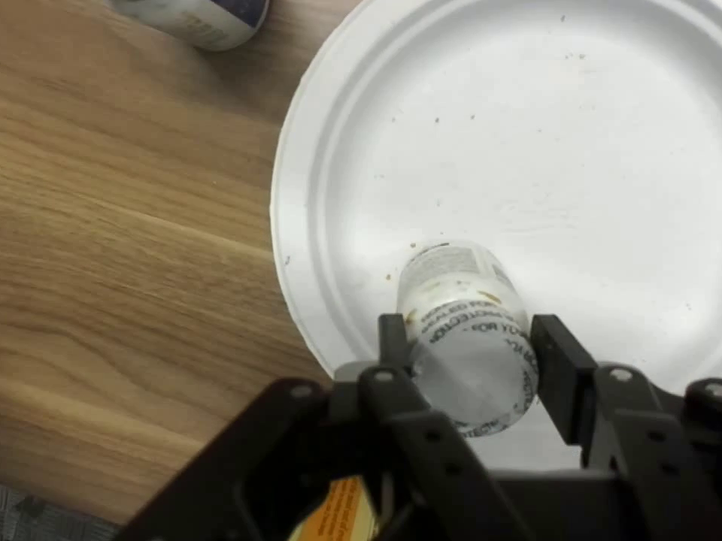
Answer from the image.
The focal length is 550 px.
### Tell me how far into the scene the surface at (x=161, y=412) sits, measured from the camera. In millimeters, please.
It's roughly 280mm from the lens.

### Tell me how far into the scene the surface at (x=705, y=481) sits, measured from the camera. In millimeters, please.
It's roughly 85mm from the lens.

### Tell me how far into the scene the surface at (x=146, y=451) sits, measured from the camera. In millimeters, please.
It's roughly 286mm from the lens.

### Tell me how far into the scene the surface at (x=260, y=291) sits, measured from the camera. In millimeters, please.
It's roughly 259mm from the lens.

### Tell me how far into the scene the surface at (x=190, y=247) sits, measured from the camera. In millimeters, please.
It's roughly 259mm from the lens.

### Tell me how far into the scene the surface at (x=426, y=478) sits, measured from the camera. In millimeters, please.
It's roughly 86mm from the lens.

